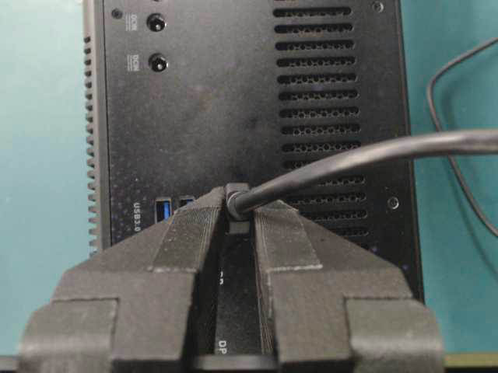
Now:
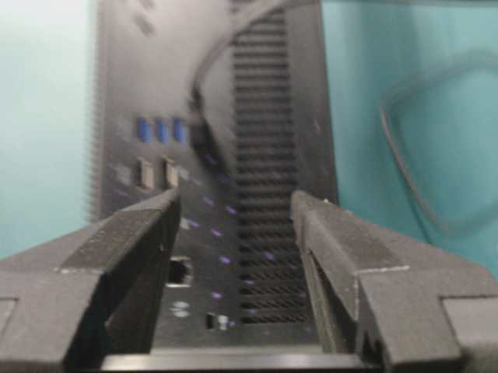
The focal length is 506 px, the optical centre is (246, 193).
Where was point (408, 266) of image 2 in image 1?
on the gripper
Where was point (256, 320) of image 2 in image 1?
out of view
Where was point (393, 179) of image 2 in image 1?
[437, 171]
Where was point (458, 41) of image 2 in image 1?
out of view
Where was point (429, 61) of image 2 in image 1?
[487, 20]
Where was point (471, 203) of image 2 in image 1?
out of view
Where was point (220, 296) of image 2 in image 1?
out of view
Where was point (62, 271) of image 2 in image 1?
on the gripper
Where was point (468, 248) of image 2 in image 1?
out of view
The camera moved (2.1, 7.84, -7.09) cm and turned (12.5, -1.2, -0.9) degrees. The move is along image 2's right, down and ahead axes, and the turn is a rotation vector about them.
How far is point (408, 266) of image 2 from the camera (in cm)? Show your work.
Same point in image 1: it moves with the camera, so can't triangulate
Estimated depth ≈ 8.7 cm
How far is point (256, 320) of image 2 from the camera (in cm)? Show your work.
Same point in image 1: out of view, so can't triangulate
Estimated depth ≈ 22.7 cm
